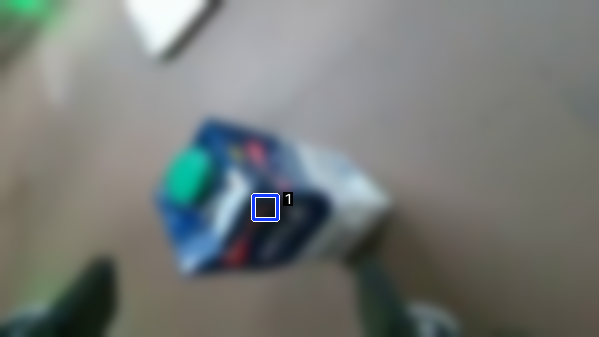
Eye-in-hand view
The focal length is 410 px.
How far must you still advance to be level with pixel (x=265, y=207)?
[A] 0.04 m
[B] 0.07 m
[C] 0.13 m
B
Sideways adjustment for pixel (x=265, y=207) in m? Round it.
Right: 0.01 m
